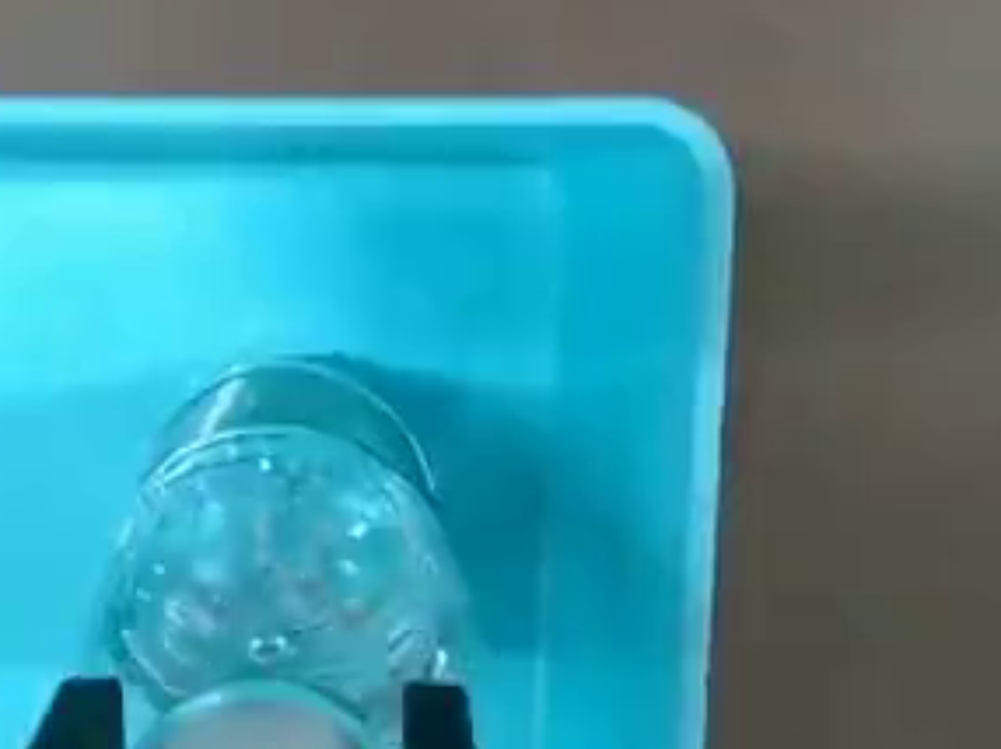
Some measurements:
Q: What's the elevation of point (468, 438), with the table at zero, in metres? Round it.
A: 0.00 m
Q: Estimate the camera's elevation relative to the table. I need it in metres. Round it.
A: 0.30 m
